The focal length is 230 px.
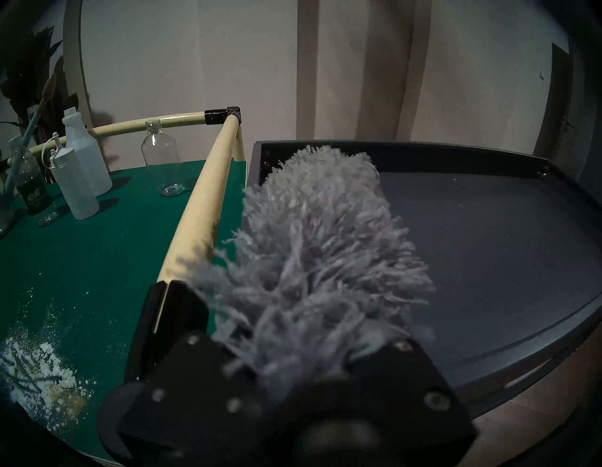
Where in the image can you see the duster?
[318,234]

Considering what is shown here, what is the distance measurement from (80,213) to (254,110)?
110.9cm

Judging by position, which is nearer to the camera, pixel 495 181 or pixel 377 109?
pixel 495 181

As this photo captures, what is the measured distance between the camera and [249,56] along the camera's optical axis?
3.516 ft

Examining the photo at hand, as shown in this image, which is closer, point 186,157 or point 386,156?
point 386,156

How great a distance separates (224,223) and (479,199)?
1.367 feet

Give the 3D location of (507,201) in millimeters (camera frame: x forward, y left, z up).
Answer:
(345, -365, 55)

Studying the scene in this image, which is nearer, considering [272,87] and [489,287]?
[489,287]

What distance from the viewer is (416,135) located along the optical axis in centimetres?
147.6

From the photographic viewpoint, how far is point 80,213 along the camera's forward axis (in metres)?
0.354

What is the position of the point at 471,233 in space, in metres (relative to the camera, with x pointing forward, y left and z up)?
(0.278, -0.229, -0.001)

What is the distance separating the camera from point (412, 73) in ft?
4.404

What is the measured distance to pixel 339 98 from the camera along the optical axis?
1448 millimetres

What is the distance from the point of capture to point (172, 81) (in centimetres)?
119.8

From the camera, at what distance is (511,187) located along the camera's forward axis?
0.385m

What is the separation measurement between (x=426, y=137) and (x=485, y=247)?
1.554 metres

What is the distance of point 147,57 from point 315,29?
0.995 metres

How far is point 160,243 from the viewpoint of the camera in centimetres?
31.4
